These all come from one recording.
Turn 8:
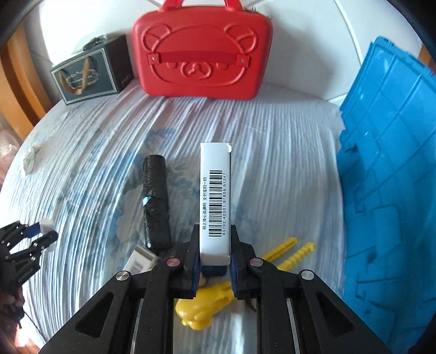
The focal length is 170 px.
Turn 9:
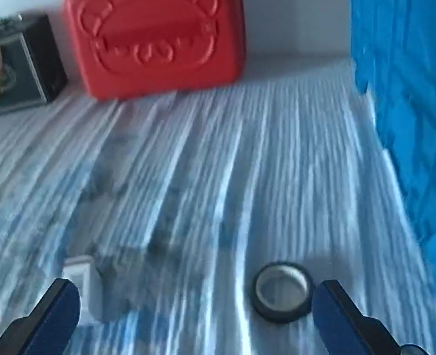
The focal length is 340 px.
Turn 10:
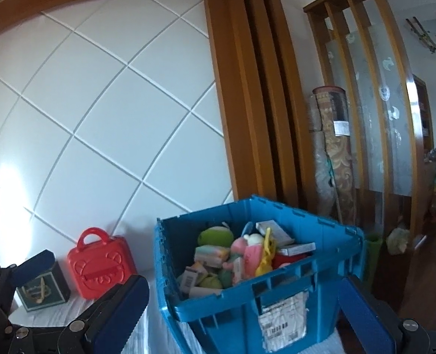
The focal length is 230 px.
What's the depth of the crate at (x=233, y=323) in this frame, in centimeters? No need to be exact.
Approx. 34 centimeters.
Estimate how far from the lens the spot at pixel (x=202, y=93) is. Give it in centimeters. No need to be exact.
Approx. 115 centimeters.
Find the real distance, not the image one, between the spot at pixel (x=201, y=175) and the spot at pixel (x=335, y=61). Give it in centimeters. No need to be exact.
Approx. 132 centimeters.
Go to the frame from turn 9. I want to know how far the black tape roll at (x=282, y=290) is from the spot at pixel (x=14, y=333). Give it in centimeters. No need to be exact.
Approx. 26 centimeters.
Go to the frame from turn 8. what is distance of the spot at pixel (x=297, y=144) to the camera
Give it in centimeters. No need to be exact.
Approx. 33 centimeters.
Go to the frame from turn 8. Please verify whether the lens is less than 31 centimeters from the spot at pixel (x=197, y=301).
Yes.
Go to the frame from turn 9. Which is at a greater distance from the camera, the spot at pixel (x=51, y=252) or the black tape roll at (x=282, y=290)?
The spot at pixel (x=51, y=252).
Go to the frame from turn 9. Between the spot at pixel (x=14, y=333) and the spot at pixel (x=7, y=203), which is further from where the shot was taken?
The spot at pixel (x=7, y=203).
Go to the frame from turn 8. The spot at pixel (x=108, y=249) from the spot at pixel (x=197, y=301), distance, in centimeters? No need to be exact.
Approx. 16 centimeters.
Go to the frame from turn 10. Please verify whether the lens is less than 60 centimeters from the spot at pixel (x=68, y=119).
No.
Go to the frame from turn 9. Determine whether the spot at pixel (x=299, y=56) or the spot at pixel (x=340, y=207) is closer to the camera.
The spot at pixel (x=340, y=207).
